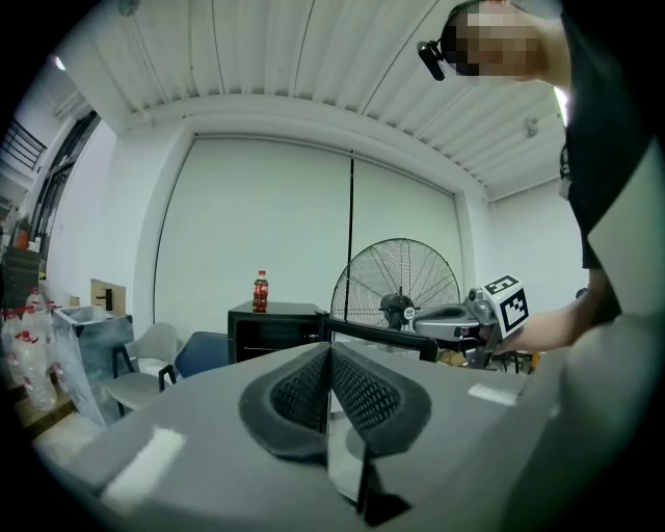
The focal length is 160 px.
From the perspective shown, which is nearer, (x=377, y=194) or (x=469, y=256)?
(x=377, y=194)

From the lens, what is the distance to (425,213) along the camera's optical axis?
178.5cm

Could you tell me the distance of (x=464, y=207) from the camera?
74.41 inches

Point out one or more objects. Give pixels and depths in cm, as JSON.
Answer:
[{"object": "small bottle", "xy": [261, 292], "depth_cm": 59.5}]

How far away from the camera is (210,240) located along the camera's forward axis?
1079mm

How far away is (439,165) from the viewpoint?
1695 mm

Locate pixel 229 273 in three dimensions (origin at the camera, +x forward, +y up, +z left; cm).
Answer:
(110.6, -6.5, 81.2)

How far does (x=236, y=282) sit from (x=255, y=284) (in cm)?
68.1

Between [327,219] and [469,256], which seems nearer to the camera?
[327,219]

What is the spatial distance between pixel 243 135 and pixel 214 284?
4.862 ft

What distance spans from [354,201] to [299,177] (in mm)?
581

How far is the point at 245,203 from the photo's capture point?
1187 mm

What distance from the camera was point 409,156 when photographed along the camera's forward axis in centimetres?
157.1

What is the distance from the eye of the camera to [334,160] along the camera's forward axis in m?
1.47

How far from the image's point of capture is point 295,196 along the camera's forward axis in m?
1.32

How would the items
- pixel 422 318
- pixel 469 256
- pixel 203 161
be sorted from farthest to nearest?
1. pixel 469 256
2. pixel 203 161
3. pixel 422 318

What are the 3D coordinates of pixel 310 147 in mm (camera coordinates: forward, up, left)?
(1412, 1251, 231)

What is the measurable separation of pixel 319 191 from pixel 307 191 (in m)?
0.12
